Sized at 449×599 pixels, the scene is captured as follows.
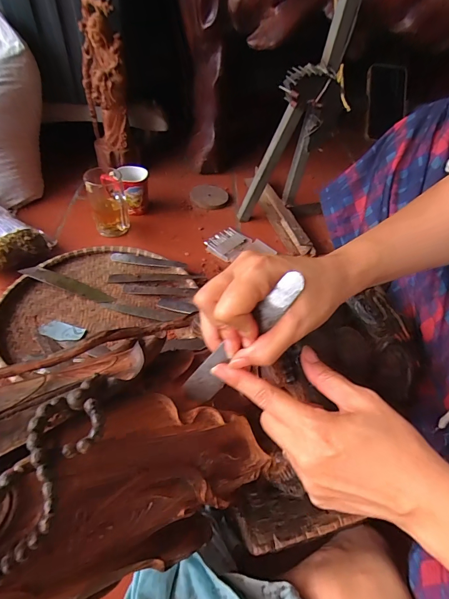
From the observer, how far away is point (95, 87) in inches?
32.60

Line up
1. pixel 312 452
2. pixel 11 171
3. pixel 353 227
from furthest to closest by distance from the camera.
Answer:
pixel 11 171 > pixel 353 227 > pixel 312 452

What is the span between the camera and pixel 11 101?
78.1 cm

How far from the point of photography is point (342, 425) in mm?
228

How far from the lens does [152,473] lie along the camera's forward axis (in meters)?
0.26

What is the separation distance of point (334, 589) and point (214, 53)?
3.315 feet

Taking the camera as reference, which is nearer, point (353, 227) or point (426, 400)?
point (426, 400)

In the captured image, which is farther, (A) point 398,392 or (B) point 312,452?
(A) point 398,392

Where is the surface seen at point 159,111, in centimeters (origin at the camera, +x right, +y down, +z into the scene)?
(-18.2, -52.2, 96.4)

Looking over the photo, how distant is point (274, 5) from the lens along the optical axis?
2.409ft

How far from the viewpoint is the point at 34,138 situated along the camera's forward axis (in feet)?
2.85

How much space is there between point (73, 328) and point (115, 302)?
88 millimetres

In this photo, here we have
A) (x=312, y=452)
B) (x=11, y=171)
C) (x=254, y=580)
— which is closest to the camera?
(x=312, y=452)

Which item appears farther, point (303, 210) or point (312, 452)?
point (303, 210)

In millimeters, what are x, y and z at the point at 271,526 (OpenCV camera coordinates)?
(49, 235, 360)

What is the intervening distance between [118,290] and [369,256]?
0.50 metres

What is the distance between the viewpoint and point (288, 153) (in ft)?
2.57

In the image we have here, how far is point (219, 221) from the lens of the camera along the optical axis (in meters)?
0.85

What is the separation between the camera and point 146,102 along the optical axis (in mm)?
927

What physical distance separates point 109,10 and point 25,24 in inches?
13.08

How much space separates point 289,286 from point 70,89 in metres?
1.20

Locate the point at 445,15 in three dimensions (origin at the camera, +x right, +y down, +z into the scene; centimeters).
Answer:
(44.8, -57.4, 70.2)

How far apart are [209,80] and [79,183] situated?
16.79 inches
